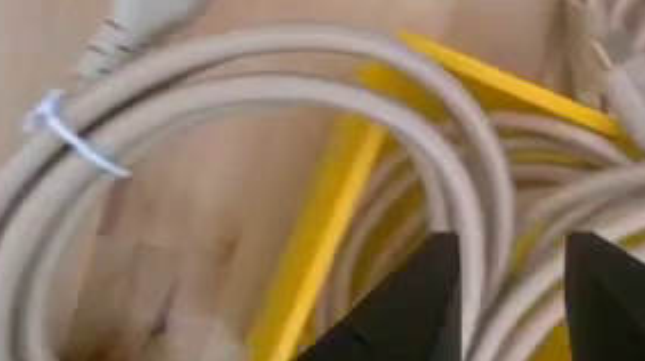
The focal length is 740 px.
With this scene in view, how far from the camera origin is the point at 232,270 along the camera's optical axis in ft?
0.91

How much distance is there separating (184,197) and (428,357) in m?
0.20

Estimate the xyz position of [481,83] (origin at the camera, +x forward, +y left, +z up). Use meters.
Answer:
(0.197, -0.043, 0.026)

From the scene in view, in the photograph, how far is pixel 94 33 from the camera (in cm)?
24.1

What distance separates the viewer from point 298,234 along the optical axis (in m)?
0.26

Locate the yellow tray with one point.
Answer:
[312,238]

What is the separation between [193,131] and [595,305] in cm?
18.9

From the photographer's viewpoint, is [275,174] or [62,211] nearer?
[62,211]

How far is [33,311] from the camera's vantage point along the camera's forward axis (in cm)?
16.7

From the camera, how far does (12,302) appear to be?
0.16 metres

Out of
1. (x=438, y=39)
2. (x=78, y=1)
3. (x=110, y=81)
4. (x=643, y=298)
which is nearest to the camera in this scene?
(x=643, y=298)

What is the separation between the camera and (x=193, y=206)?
0.874ft

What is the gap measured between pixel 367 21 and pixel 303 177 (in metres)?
0.06

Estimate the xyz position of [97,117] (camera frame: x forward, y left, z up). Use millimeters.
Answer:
(151, 42, 12)

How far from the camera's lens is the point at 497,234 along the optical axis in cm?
19.0

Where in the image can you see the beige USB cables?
(261, 99)

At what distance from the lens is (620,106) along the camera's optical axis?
19.6 centimetres

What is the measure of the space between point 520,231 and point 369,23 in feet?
0.32

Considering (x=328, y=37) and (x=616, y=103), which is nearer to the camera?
(x=328, y=37)
